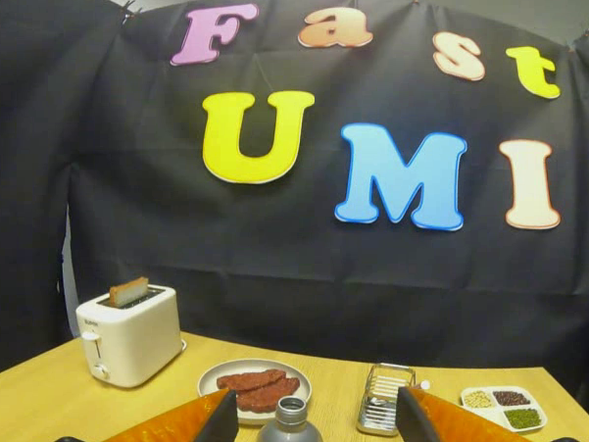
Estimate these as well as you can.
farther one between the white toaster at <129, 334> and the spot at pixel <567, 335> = spot at pixel <567, 335>
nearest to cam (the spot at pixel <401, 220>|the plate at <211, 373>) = plate at <211, 373>
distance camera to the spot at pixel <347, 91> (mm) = 821
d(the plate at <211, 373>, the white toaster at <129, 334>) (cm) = 16.9
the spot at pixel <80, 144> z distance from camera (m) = 0.998
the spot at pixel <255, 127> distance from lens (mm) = 866
